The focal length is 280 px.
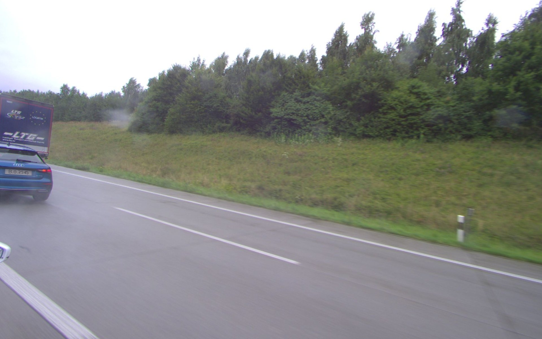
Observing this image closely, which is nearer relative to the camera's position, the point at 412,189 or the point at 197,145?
the point at 412,189

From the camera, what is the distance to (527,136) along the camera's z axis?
20.4 meters

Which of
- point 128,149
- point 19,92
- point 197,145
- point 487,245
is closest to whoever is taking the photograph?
point 487,245

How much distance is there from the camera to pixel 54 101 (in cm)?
1698

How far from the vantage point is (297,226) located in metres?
9.38

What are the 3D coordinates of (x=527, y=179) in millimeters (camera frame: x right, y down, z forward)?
(14144, 108, 15416)

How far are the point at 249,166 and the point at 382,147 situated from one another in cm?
1056

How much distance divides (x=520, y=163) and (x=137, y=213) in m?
20.7

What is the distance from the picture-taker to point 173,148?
97.5 ft

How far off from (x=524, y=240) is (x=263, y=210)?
1060 cm

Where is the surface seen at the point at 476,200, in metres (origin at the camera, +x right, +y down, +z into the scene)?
(10.27, 1.13, 13.99)

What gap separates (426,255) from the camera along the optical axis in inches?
290

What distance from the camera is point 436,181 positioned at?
1655 centimetres

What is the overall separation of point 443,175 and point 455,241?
861 cm

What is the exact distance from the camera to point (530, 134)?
20359 mm

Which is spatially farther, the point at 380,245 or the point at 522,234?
the point at 522,234

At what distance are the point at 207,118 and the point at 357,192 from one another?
22792mm

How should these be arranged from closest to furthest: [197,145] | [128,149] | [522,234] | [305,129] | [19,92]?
1. [522,234]
2. [19,92]
3. [305,129]
4. [197,145]
5. [128,149]

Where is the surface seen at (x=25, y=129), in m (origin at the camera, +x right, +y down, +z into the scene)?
(-14.10, -2.60, 15.90)

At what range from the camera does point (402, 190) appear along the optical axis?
51.6 feet

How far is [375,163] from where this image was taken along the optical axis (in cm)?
1951

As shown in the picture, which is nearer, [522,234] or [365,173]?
[522,234]

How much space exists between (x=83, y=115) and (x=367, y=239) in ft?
61.3
